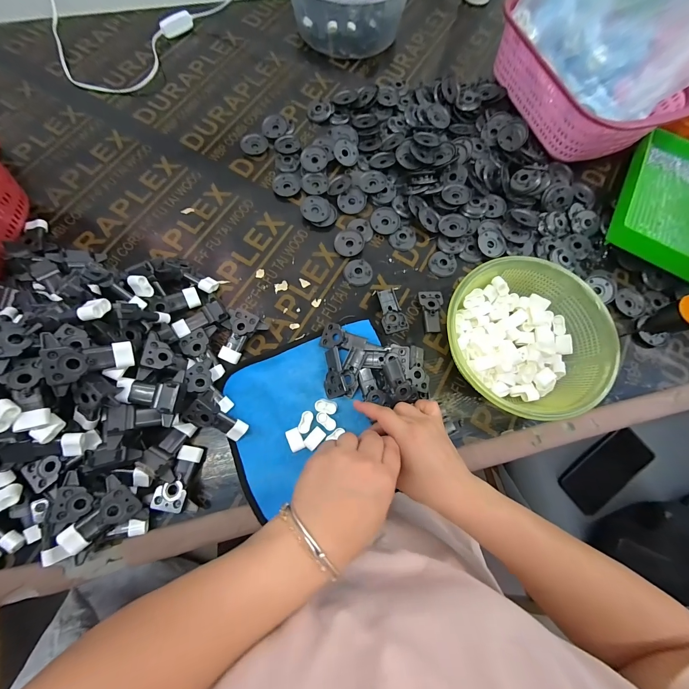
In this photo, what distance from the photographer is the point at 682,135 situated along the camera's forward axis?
48.1 centimetres

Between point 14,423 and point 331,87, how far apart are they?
0.646 m

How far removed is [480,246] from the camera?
442 mm

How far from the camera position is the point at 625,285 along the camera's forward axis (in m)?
0.442

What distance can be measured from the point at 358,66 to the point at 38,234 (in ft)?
1.933

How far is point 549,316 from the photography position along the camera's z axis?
1.296ft

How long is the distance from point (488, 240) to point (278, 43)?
1.814ft

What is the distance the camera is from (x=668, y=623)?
23.3 centimetres

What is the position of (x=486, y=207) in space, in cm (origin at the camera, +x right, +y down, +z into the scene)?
(21.1, -20.4, 45.3)

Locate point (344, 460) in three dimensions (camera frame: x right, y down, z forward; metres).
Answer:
(0.000, 0.096, 0.252)

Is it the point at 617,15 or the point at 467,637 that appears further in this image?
the point at 617,15

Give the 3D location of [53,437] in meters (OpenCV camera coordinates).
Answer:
(-0.284, 0.091, 0.296)

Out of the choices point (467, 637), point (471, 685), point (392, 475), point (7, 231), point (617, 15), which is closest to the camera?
point (471, 685)

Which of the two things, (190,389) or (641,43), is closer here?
(190,389)

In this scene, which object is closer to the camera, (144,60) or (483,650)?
(483,650)

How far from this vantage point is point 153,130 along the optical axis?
0.490 m

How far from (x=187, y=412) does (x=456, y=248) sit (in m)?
0.412

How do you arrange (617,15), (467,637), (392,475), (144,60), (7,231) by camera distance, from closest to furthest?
(467,637) → (392,475) → (7,231) → (617,15) → (144,60)

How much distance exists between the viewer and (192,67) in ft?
1.756

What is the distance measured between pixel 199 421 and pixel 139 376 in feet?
0.253

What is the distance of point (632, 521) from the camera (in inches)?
20.36

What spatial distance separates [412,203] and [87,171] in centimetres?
49.4

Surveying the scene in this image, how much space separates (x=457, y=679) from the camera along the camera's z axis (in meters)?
0.166
